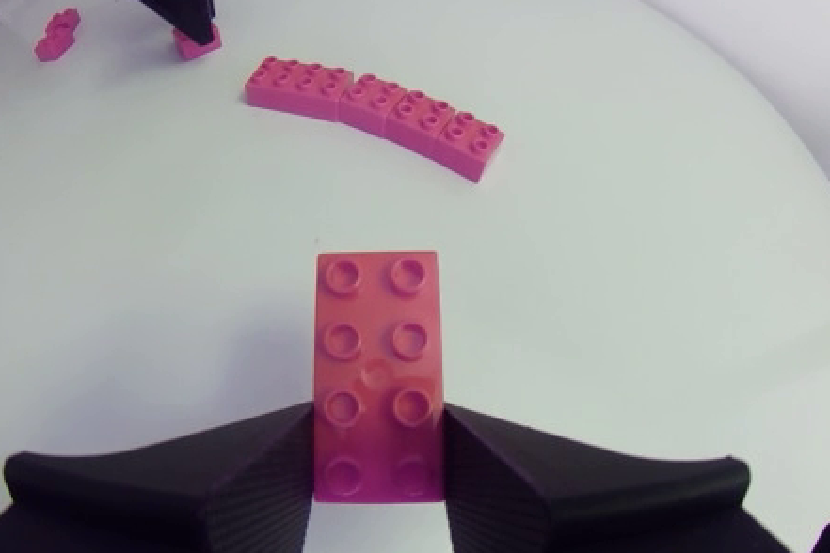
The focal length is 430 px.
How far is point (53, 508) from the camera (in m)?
0.039
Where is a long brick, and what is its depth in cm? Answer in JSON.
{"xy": [381, 375], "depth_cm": 10.7}
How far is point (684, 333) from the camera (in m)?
0.215
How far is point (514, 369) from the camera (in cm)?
19.8
